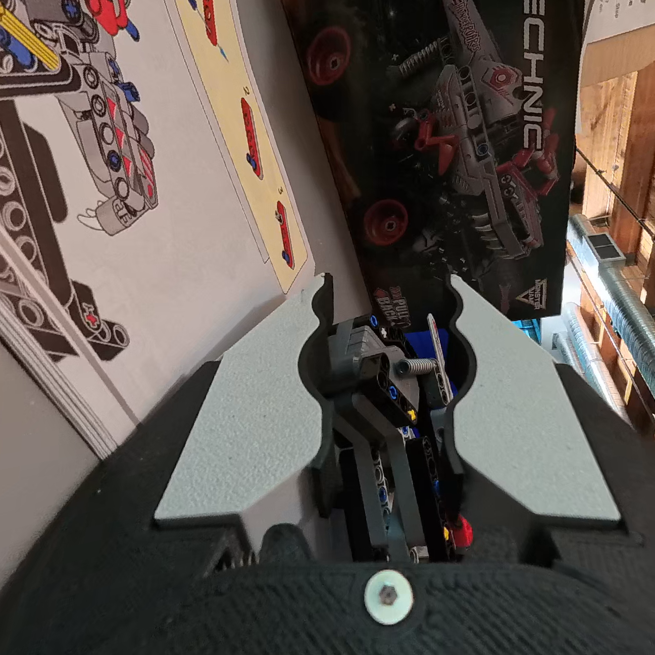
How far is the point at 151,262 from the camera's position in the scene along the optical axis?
0.097 metres

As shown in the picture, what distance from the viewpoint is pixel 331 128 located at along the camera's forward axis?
23.0 cm

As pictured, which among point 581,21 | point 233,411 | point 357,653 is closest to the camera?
point 357,653

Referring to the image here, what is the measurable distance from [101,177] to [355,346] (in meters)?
0.097

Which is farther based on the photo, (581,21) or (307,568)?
(581,21)

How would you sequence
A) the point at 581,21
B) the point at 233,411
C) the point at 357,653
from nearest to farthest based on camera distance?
the point at 357,653 → the point at 233,411 → the point at 581,21

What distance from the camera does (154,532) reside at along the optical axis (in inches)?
2.59

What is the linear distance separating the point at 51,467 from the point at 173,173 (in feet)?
0.229

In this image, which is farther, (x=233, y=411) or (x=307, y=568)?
(x=233, y=411)

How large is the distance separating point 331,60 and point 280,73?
4.1 centimetres

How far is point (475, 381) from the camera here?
8.4 centimetres

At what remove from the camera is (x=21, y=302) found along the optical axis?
0.232 feet

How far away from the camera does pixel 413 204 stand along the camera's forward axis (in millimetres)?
249

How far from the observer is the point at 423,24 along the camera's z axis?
18.8 centimetres

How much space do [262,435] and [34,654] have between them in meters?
0.037

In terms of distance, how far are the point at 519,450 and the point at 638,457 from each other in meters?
0.020

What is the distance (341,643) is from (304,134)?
0.210 m

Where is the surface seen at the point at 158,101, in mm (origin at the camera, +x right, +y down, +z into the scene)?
(-40, -55, 104)

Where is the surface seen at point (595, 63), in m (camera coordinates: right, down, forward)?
(0.229, -0.225, 0.309)

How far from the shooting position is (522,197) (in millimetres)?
231

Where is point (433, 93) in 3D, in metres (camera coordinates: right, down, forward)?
(0.057, -0.125, 0.206)

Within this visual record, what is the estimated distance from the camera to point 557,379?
8.2cm
